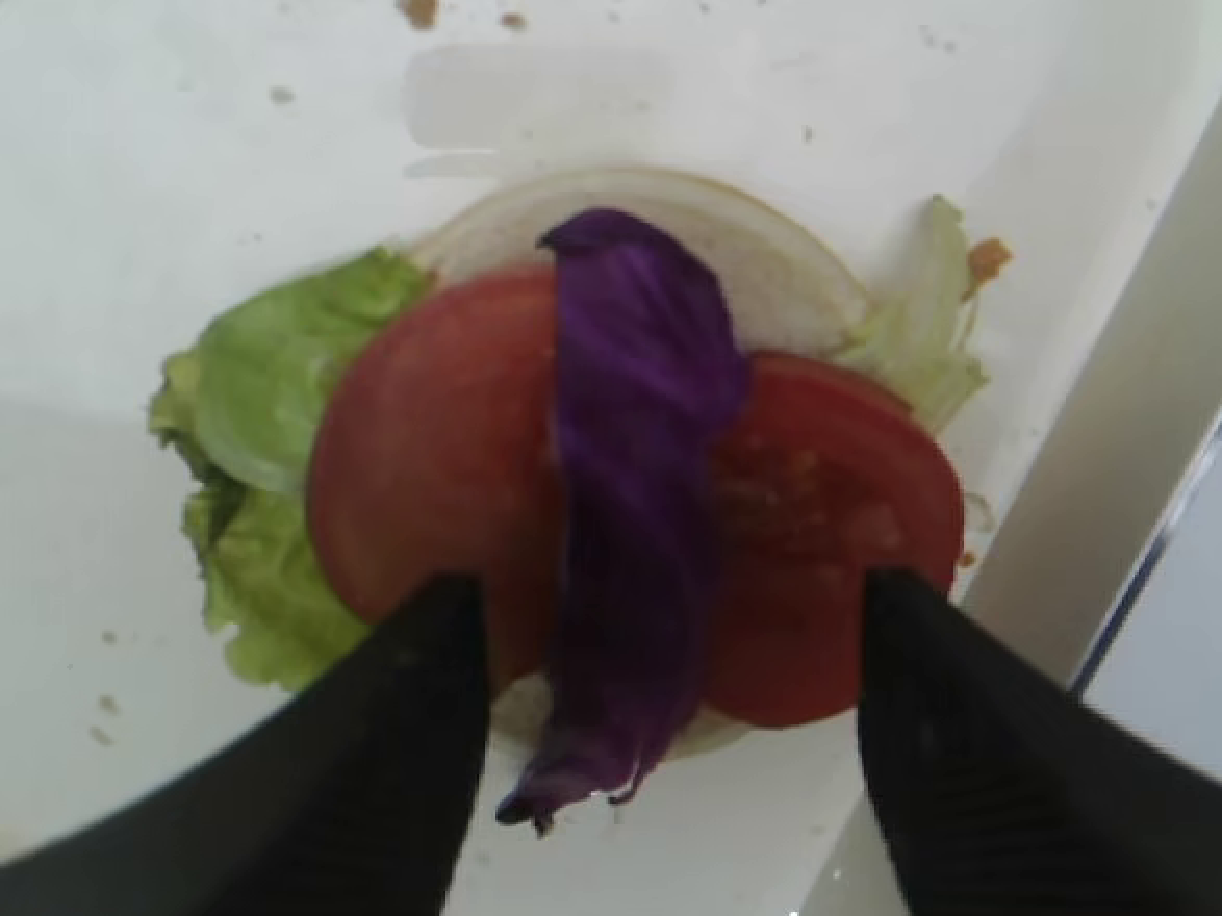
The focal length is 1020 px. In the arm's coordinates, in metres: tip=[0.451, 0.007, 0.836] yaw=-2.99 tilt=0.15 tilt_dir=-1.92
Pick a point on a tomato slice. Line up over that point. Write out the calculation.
Tomato slice: pixel (835, 488)
Where the gripper would land: (669, 605)
Gap right in the image ≈ 0.023 m
Gap up in the image ≈ 0.013 m
Image right, in the arm's axes = (cos(yaw), sin(yaw)) = (cos(-2.99), sin(-2.99)) = (-0.989, -0.151)
Image up, in the arm's axes = (-sin(yaw), cos(yaw)) = (0.151, -0.989)
Move = gap right · image right + gap up · image up = 0.023 · (-0.989, -0.151) + 0.013 · (0.151, -0.989) = (-0.021, -0.016) m
Goal = tip + move = (0.451, 0.007) + (-0.021, -0.016) = (0.430, -0.009) m
Distance to move = √((-0.021)² + (-0.016)²) = 0.026 m
Already lined up (within 0.02 m)? 0.026 ≥ 0.02, so no
